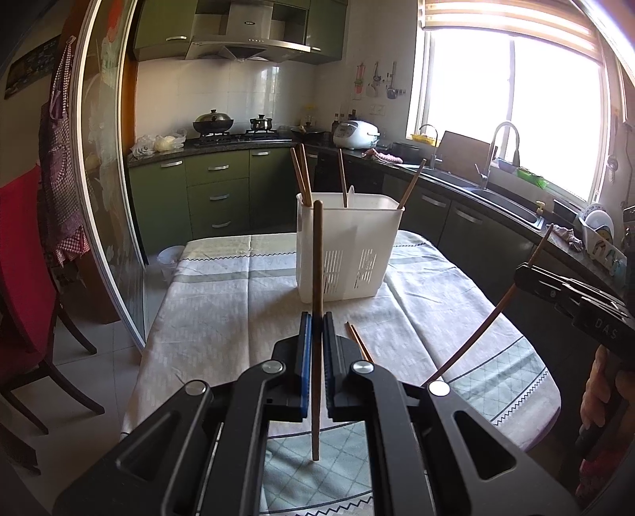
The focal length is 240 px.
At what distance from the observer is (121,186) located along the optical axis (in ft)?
3.508

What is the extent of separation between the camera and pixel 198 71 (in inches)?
55.49

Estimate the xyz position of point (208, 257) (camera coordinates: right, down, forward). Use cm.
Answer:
(-21.4, -0.5, 45.9)

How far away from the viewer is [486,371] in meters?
0.267

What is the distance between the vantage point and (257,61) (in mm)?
1627

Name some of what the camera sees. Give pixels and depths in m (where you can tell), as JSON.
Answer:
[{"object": "upright wooden chopstick", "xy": [316, 258]}, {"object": "white slotted utensil holder", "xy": [349, 246], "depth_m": 0.329}, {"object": "sink", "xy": [502, 204]}, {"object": "glass sliding door", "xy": [107, 191]}, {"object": "pale patterned cloth", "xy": [222, 302], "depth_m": 0.360}, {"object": "red chair", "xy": [24, 262]}]

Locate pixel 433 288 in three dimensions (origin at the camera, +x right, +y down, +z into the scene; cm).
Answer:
(22.7, 5.5, 43.0)

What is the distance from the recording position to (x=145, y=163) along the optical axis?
1.191 meters

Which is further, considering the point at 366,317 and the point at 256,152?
the point at 256,152

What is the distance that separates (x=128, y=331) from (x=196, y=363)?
0.817 m

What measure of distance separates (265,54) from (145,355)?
2252mm

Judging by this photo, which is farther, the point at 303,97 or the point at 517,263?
the point at 303,97

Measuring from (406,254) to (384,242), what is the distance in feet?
0.739

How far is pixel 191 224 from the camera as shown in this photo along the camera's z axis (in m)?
1.615

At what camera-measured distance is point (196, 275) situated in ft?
1.341

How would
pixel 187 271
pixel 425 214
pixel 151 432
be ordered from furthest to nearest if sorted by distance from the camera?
pixel 425 214, pixel 187 271, pixel 151 432

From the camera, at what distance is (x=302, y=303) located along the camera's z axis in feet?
1.227

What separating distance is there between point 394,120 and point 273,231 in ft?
4.441
